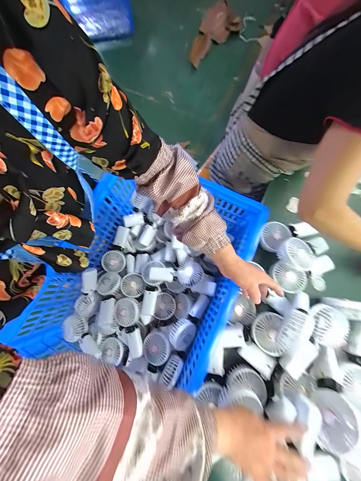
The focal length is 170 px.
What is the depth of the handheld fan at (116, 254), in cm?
65.3
